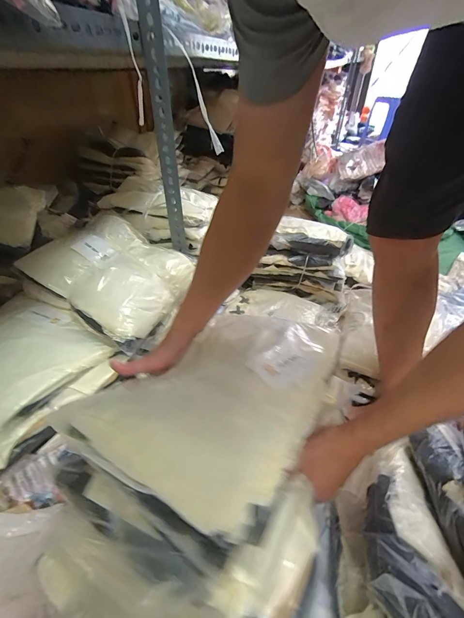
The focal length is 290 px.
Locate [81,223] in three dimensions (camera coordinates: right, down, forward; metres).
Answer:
(-0.581, -0.332, 1.116)

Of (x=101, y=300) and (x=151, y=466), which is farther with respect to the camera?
(x=101, y=300)

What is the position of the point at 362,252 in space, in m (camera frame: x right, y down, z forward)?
(0.575, -0.249, 1.274)

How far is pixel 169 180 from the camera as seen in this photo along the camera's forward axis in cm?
59.6

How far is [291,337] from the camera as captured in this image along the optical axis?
413 millimetres

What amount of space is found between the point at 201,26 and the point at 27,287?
27.84 inches

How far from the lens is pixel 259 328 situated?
0.437 m

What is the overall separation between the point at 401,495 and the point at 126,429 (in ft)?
1.191

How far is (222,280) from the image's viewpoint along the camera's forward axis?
1.355ft

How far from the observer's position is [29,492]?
0.453 m

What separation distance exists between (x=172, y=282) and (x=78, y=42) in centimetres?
39.6

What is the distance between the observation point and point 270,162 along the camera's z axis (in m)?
0.335

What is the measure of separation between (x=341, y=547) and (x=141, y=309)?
492 mm

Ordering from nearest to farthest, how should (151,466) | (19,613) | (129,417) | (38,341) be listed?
(151,466)
(129,417)
(19,613)
(38,341)

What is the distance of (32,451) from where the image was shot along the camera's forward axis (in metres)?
0.463

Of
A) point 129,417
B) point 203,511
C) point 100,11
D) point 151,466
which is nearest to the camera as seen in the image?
point 203,511

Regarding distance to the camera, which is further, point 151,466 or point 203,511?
point 151,466

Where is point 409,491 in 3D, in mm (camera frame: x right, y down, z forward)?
(238, 246, 389)

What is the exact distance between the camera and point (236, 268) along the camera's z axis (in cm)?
41.1

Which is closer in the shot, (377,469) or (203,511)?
(203,511)

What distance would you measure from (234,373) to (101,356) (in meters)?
0.321

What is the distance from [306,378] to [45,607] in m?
0.421

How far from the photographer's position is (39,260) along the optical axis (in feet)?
2.005
